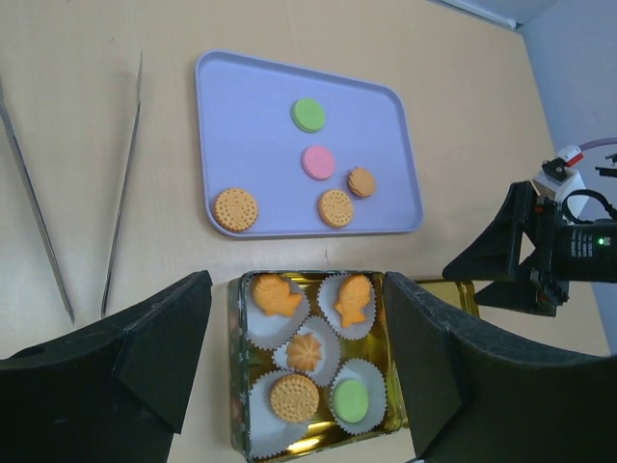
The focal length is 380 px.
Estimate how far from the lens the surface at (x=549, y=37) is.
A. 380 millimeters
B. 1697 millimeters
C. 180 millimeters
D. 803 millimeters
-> D.
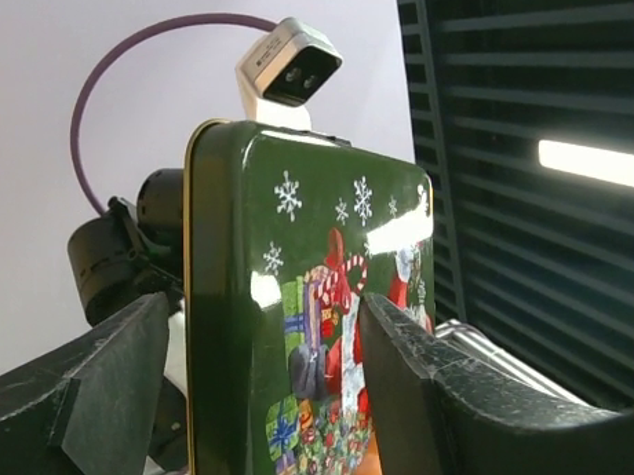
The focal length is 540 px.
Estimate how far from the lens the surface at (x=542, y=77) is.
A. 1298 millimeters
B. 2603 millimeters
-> B.
